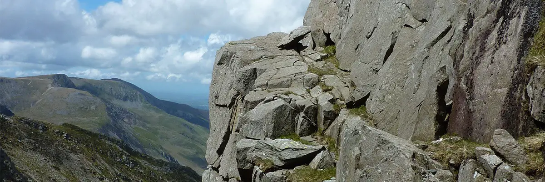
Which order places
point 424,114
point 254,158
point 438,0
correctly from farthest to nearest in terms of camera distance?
point 254,158
point 438,0
point 424,114

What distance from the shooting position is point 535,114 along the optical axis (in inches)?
408

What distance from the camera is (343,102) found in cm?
2370

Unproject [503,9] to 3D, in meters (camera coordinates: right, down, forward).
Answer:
(8.24, -2.89, 12.62)

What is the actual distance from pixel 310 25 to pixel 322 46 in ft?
11.0

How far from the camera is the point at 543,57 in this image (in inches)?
420

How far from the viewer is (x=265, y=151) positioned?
21594 millimetres

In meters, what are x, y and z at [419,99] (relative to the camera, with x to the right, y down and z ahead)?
(6.81, 0.41, 16.34)

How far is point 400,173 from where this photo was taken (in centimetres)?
1265

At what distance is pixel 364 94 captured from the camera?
74.3 ft

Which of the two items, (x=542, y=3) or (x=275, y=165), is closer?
(x=542, y=3)

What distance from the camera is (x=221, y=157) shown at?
3155 cm

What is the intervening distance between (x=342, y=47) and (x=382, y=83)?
368 inches

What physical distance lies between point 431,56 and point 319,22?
61.8 ft

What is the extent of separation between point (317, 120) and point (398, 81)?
21.7 feet

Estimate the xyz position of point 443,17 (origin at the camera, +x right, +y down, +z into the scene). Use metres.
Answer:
(8.28, -3.54, 17.08)

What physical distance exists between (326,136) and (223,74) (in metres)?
16.9

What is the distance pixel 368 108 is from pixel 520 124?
1100cm

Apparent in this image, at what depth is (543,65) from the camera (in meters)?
10.4

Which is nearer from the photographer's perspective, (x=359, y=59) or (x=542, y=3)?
(x=542, y=3)

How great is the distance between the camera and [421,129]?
50.4 feet

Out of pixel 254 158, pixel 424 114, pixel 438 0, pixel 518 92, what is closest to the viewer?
pixel 518 92

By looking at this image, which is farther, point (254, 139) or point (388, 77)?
point (254, 139)
